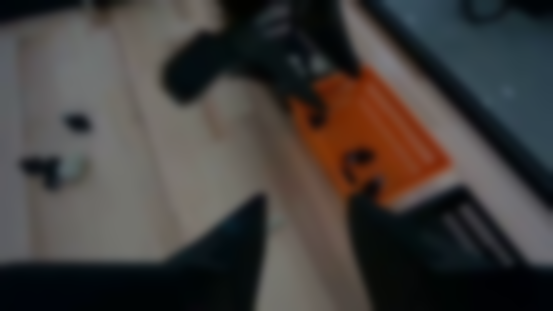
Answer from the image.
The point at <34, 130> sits 0.342 m from the camera.
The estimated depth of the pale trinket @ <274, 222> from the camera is 0.301 m.
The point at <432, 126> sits 0.372 m from the camera.
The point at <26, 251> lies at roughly 0.277 m from the camera.
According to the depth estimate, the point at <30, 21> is 0.431 m from the camera.
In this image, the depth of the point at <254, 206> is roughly 0.092 m.
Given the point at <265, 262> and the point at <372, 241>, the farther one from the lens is the point at <265, 262>.
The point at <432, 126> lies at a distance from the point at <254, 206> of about 0.356 m.
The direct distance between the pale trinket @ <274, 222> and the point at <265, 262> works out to 0.041 m.
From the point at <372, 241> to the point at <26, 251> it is 0.348 m.
